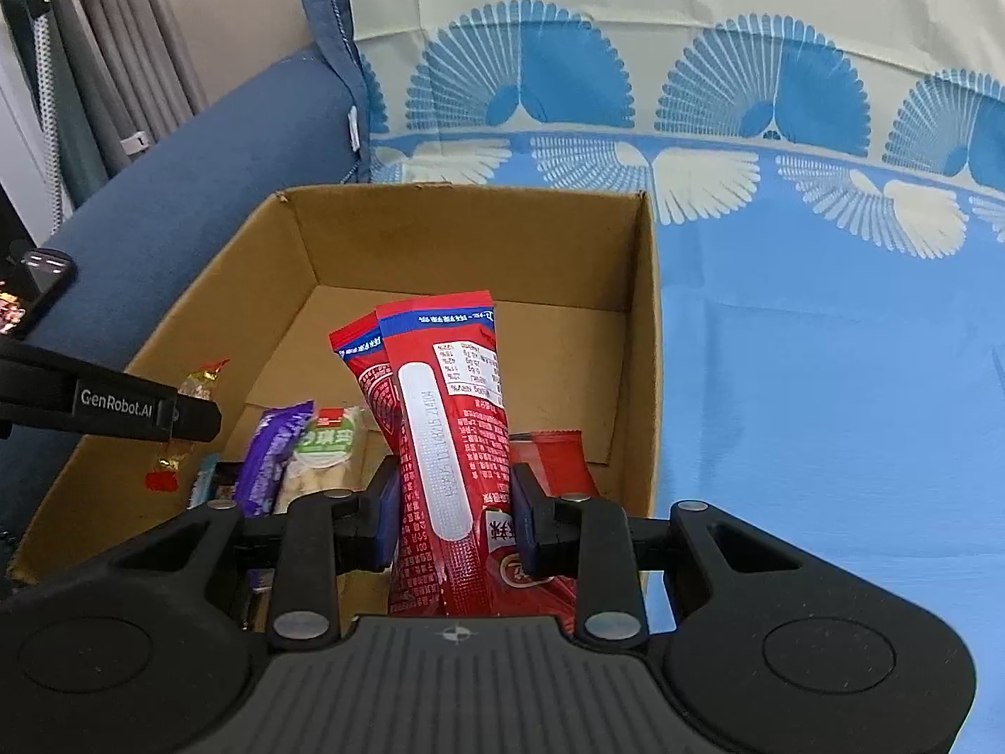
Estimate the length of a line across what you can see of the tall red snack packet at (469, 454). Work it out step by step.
Actual size ≈ 2.8 cm
Endpoints: (401, 462), (508, 450)
Size in the image = √((508 − 401)² + (462 − 450)²) = 108 px
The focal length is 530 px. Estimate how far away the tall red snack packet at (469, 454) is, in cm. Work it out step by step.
Distance from the camera = focal length × actual size / size in the image = 530 × 2.8 / 108 = 13.7 cm
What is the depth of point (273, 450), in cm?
29.5
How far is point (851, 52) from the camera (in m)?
0.409
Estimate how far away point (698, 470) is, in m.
0.314
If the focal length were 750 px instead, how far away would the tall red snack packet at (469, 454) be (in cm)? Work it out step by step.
Distance from the camera = focal length × actual size / size in the image = 750 × 2.8 / 108 = 19.4 cm
